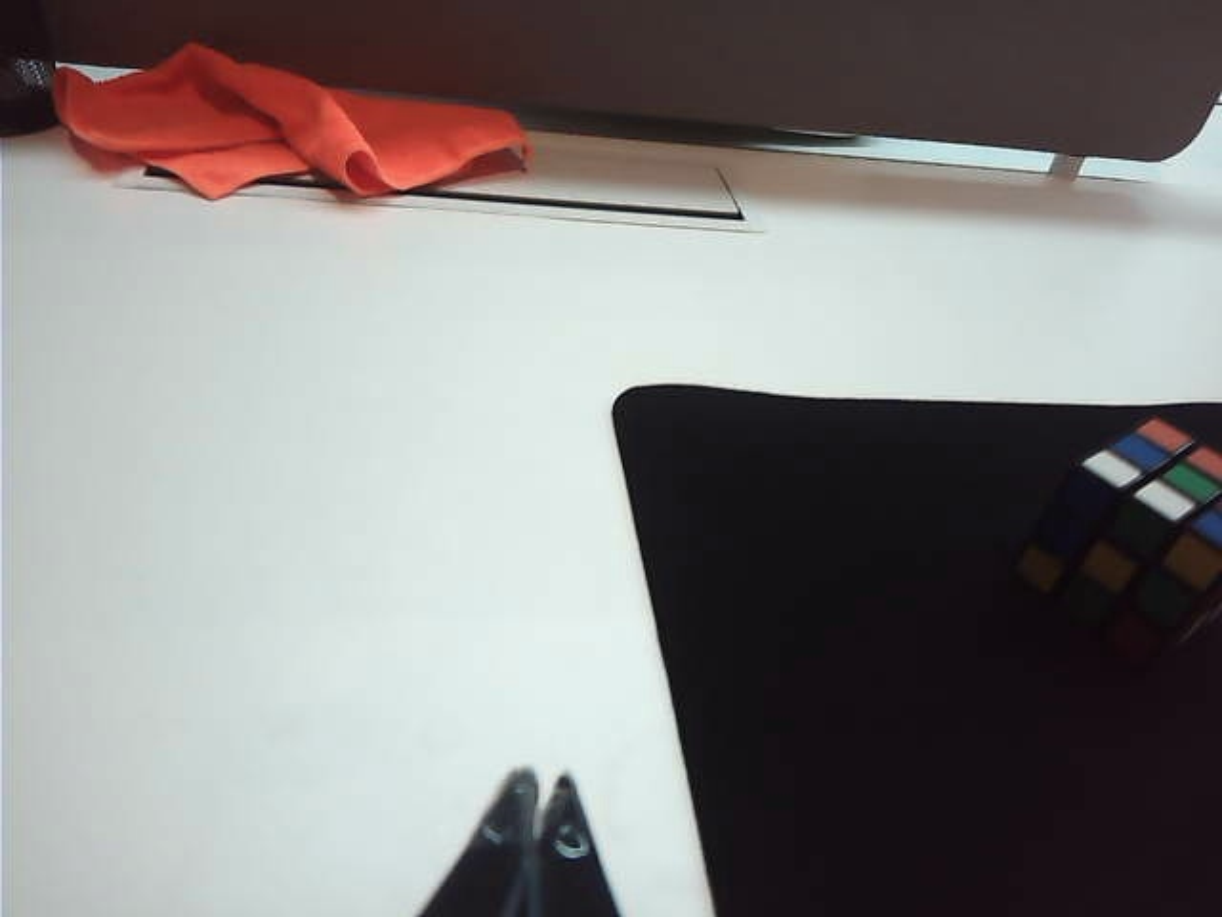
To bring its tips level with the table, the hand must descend 13.9cm.
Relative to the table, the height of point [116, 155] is 0.0cm.
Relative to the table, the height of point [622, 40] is 7.4cm.
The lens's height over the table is 22.8cm.
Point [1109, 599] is 2.1cm above the table.
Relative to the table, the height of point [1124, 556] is 3.8cm.
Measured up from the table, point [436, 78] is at 3.5cm.
